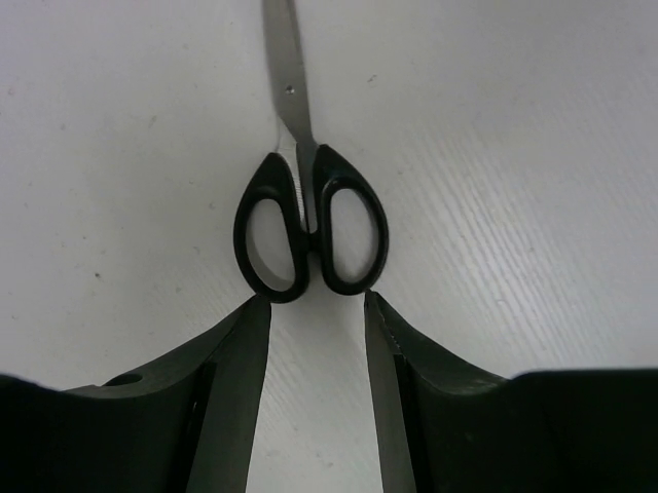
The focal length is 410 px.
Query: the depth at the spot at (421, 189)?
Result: 16.8 cm, roughly.
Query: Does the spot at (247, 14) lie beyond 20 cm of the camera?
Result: no
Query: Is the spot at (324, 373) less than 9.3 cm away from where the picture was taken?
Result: no
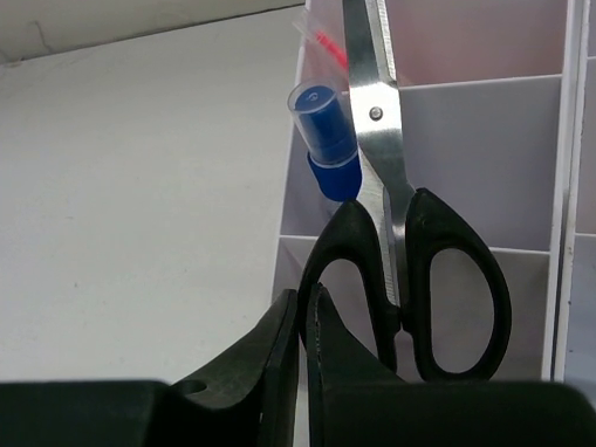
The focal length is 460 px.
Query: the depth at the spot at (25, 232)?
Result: 41.5 cm, roughly.
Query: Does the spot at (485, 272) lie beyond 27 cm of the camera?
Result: no
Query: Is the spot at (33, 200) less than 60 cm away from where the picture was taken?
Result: yes
